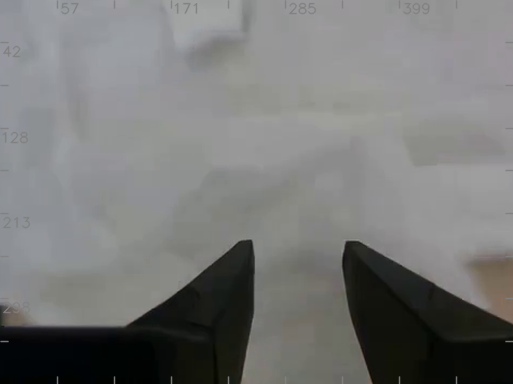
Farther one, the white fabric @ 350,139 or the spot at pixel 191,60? The spot at pixel 191,60
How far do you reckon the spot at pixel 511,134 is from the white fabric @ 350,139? 8.6cm
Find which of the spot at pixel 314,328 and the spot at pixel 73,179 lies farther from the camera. The spot at pixel 73,179
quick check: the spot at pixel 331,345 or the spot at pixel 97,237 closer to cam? The spot at pixel 331,345
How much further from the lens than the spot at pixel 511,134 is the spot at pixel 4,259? 4.9cm
